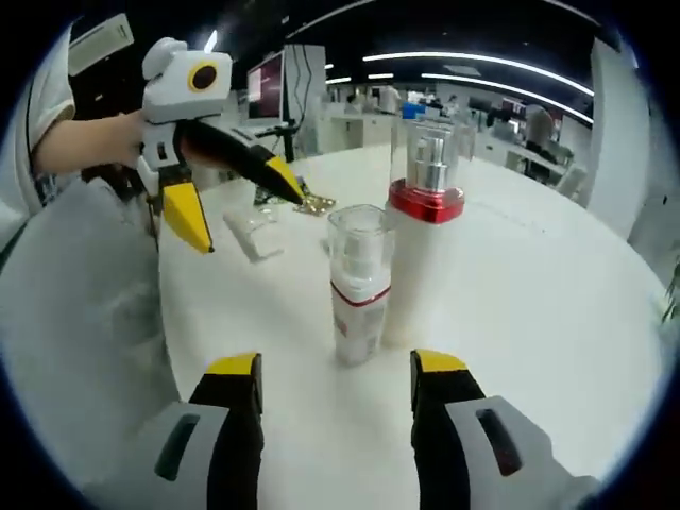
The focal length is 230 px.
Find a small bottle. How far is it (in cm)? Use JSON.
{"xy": [359, 287], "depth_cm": 11.1}
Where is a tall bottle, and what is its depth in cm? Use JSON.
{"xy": [425, 234], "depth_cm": 11.0}
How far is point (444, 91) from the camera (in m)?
3.722
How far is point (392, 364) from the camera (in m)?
0.166
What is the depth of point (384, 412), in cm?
13.3
